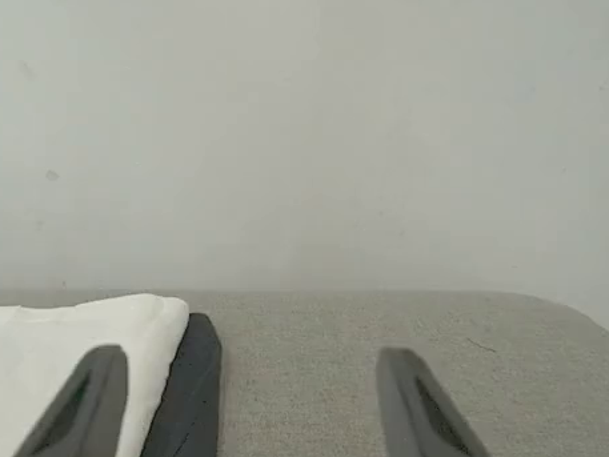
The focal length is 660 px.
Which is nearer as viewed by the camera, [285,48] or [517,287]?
[285,48]

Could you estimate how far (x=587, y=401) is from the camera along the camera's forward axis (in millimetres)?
400

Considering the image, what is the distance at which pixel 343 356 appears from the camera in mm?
406

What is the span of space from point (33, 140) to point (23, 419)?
0.282m

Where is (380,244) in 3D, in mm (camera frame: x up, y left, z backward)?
(-16, -69, -615)

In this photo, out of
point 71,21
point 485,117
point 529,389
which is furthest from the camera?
point 485,117

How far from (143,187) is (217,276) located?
0.363 feet

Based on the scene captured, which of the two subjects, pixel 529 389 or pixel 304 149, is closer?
pixel 529 389

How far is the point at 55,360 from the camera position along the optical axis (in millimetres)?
370

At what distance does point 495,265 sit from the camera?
0.641 metres

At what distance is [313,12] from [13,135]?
0.261 meters

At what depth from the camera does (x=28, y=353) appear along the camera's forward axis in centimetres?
37.5

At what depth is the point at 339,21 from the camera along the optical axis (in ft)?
1.702

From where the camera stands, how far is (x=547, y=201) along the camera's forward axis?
616 mm

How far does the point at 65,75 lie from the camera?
1.679 ft

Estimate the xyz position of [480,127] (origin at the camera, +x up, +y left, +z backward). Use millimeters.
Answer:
(84, -147, -574)

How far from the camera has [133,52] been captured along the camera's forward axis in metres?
0.510

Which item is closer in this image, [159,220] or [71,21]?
[71,21]

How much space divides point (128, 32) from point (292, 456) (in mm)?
345

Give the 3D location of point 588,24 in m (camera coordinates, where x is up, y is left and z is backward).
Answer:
(0.160, -0.222, -0.545)

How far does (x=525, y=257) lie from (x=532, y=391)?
26.1 centimetres

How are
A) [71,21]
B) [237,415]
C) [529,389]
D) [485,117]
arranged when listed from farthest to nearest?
[485,117] → [71,21] → [529,389] → [237,415]

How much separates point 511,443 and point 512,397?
0.042 metres
